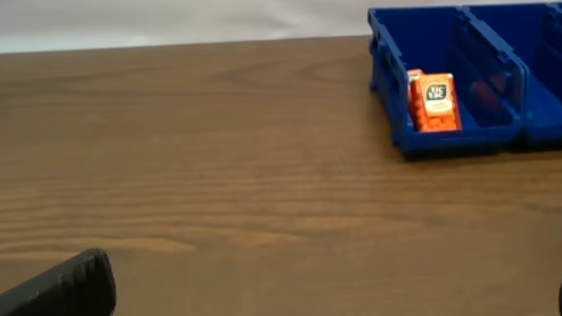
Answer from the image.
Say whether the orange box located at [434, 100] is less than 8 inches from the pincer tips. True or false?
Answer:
false
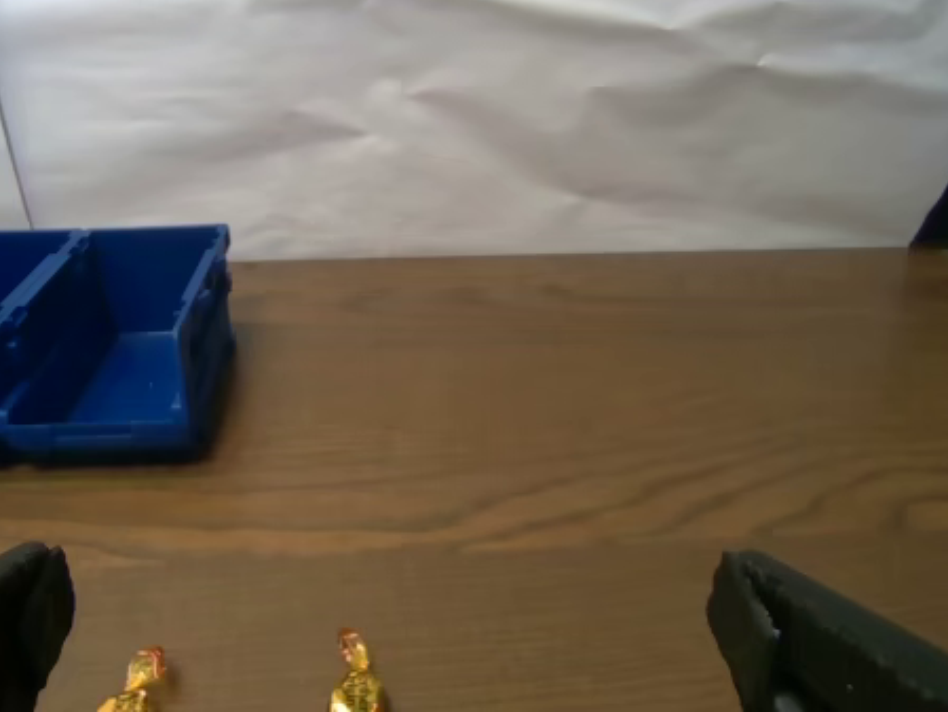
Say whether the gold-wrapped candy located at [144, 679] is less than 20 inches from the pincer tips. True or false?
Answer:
true
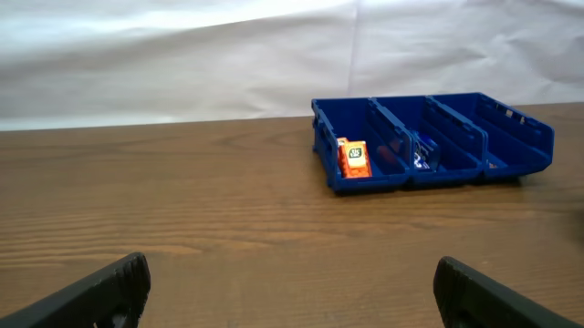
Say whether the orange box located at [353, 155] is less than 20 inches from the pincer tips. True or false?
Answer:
true
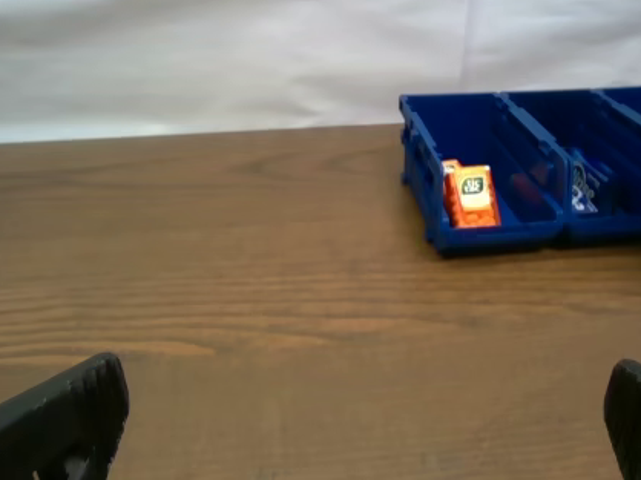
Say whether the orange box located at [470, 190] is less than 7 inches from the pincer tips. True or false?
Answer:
false
